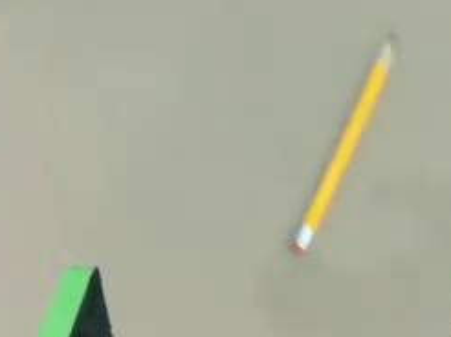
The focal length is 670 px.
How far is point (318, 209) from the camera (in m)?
0.429
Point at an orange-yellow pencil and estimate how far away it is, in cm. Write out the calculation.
Position in the image: (343, 149)
Endpoints: (299, 252), (391, 47)
Span in the image = √((391 - 299)² + (252 - 47)²) = 225 px
Real span ≈ 14.9 cm
Distance from the camera = focal length × real span / span in the image = 670 × 14.9 / 225 = 44.4 cm
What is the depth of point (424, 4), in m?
0.443
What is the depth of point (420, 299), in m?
0.429
